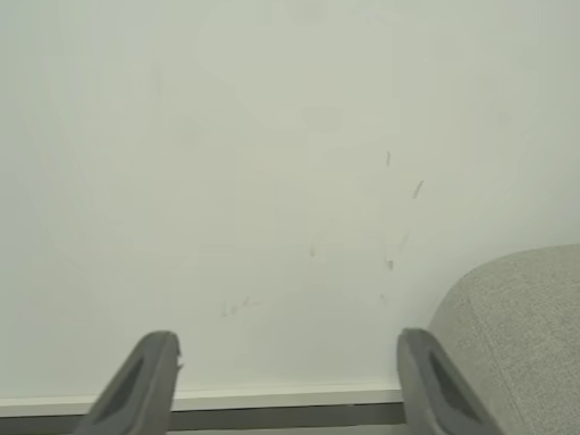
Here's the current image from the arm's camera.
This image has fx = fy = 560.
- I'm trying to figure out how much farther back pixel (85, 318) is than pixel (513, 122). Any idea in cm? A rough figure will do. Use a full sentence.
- How much farther pixel (85, 318) is than pixel (513, 122) from the camera: 12 centimeters.
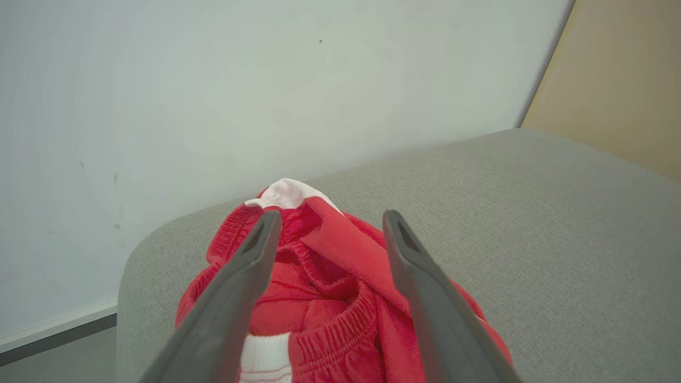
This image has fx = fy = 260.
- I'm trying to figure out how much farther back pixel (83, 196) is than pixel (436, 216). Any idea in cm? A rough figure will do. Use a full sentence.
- How much farther pixel (83, 196) is than pixel (436, 216) from the camera: 8 centimeters.
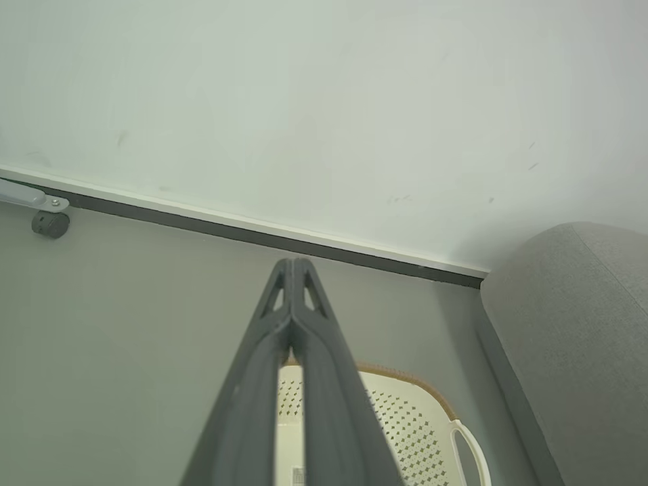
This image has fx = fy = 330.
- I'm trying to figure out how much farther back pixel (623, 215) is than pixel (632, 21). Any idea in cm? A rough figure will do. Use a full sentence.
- How much farther pixel (623, 215) is than pixel (632, 21) from the camera: 24 centimeters.
